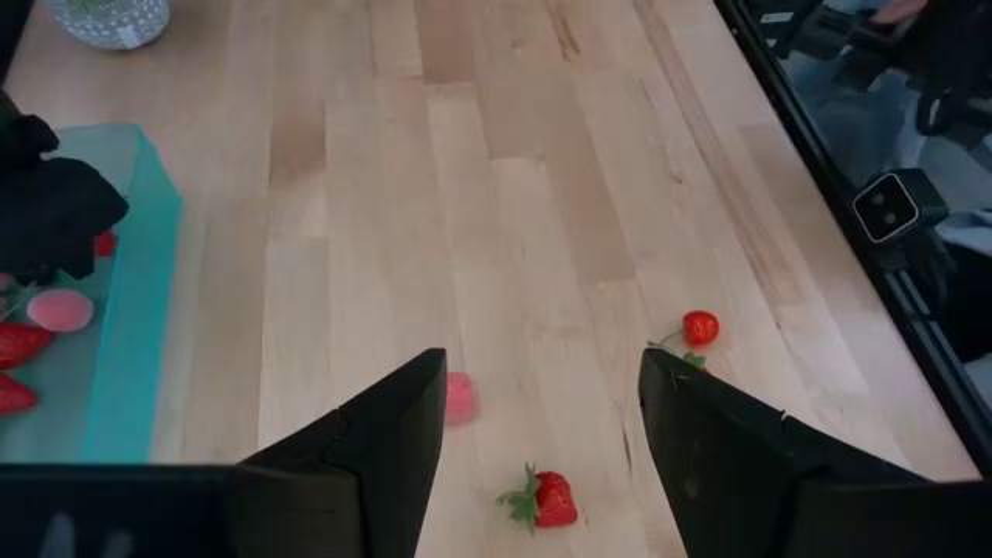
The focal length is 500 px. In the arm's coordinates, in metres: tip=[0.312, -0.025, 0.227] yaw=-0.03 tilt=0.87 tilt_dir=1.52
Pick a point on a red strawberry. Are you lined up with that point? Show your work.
Red strawberry: at (25, 340)
Going straight down, the gripper lands at: (509, 500)
Error right in the picture ≈ -0.323 m
Error up in the picture ≈ 0.095 m
Picture right, in the arm's axes = (cos(yaw), sin(yaw)) = (cos(-0.03), sin(-0.03)) = (1.000, -0.030)
Picture up, in the arm's axes = (-sin(yaw), cos(yaw)) = (0.030, 1.000)
Move = error right × picture right + error up × picture up = -0.323 × (1.000, -0.030) + 0.095 × (0.030, 1.000) = (-0.320, 0.105) m
Goal = tip + move = (0.312, -0.025) + (-0.320, 0.105) = (-0.008, 0.080) m
Distance to move = √((-0.320)² + 0.105²) = 0.337 m
Lined up (within 0.02 m)? 0.337 ≥ 0.02, so no
